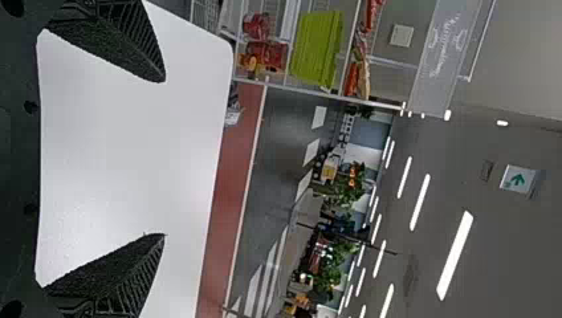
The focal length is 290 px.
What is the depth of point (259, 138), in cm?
336.0
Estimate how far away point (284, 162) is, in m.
4.844
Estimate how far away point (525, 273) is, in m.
2.507
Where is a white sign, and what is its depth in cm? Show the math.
Position in the image: (517, 180)
Opposite edges: (515, 192), (521, 167)
Size in pixels = √((521 - 515)² + (192 - 167)²) = 26 px
True size ≈ 23.1 cm
Depth = focal length × true size / size in pixels = 290 × 23.1 / 26 = 257.7 cm
